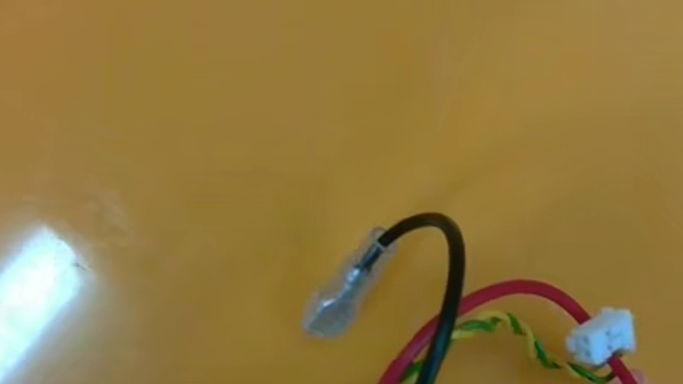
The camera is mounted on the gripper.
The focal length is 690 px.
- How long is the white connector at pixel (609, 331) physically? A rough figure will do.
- 11 mm.
